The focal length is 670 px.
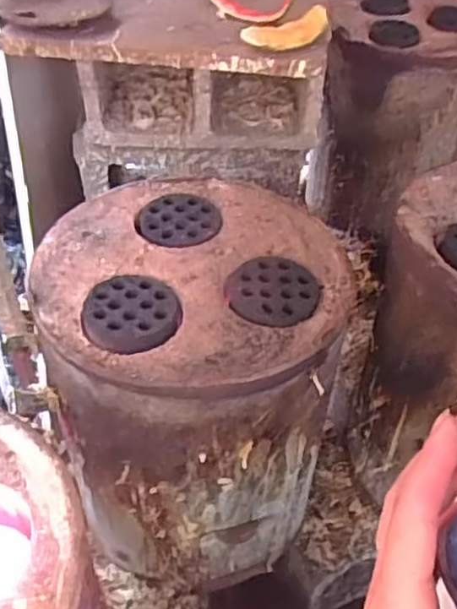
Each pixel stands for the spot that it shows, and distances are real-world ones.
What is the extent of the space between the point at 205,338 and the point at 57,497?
228 millimetres

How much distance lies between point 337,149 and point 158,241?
2.718 ft

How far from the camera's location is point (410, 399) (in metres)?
0.89

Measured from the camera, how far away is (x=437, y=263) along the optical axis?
77.0cm

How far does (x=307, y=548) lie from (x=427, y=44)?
3.334ft

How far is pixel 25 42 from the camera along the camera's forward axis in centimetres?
87.4

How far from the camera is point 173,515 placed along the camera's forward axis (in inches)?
31.93

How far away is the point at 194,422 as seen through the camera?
688 millimetres

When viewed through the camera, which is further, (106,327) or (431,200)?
(431,200)

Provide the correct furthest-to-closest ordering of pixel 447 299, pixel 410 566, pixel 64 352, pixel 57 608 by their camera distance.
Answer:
1. pixel 447 299
2. pixel 64 352
3. pixel 57 608
4. pixel 410 566

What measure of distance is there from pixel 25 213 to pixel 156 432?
2.000 feet

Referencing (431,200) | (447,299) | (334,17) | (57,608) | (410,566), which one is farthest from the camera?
(334,17)

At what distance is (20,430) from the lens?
60.2 cm

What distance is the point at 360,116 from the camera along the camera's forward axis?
145.5 centimetres

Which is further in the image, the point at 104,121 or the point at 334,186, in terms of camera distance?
the point at 334,186

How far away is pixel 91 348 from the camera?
2.278 ft

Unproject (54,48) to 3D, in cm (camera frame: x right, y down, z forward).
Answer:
(-22.1, -32.4, 87.9)

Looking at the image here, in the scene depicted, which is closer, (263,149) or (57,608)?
(57,608)

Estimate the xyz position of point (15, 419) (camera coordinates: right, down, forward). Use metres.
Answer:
(-0.195, 0.106, 0.611)

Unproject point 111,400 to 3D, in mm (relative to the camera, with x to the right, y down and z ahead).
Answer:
(-120, 99, 681)

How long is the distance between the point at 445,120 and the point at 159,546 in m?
1.05

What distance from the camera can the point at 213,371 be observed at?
0.67m

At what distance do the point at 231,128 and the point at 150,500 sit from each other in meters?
0.61
